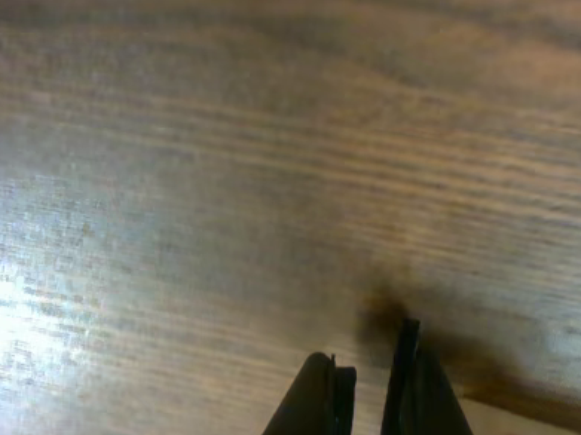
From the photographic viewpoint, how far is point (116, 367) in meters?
0.119

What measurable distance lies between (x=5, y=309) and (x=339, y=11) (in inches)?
4.01

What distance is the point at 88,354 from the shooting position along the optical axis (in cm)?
11.9

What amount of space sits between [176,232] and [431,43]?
63 mm

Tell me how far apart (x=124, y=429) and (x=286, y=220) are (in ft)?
0.230

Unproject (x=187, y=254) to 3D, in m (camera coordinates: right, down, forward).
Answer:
(-0.021, 0.008, 0.106)

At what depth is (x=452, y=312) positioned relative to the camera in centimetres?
9.7

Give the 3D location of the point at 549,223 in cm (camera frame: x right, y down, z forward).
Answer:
(4.9, 0.1, 8.7)

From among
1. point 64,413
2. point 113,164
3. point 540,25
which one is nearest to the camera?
point 540,25

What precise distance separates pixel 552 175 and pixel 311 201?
4.6 cm

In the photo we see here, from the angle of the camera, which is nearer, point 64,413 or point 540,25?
point 540,25

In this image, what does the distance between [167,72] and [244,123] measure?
0.70 inches

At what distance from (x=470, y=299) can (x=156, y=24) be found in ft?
0.266

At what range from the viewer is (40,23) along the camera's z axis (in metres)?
0.098

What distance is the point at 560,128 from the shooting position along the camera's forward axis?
8.2 cm

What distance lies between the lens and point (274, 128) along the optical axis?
9.3 centimetres

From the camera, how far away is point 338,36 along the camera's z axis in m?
0.086

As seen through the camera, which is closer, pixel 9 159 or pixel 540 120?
pixel 540 120

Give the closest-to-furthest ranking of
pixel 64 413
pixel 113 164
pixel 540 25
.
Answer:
1. pixel 540 25
2. pixel 113 164
3. pixel 64 413

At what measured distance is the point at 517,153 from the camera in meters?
0.085

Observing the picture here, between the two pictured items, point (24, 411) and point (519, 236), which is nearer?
point (519, 236)

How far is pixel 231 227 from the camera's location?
0.102m

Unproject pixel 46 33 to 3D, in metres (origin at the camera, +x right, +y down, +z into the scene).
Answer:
(-0.047, -0.036, 0.098)
